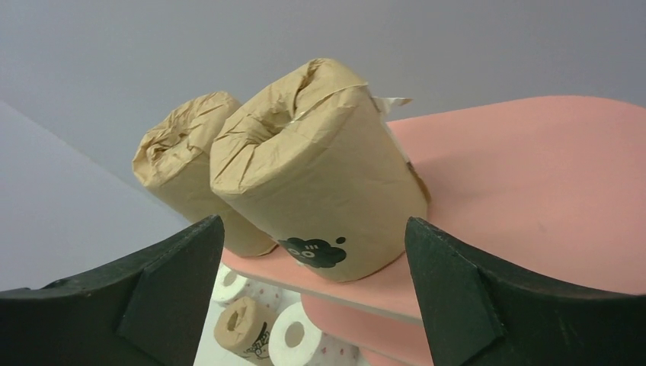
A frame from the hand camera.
For the fingertips to be even with the pink board seen at [530, 164], the arm must advance 6 cm.
Centering the tool tip on the pink board seen at [530, 164] calls for a sideways translation of 14 cm right.
Ignoring sideways offset, the white roll seen at [302, 346] is ahead of the fingertips along the tool axis by 5 cm.
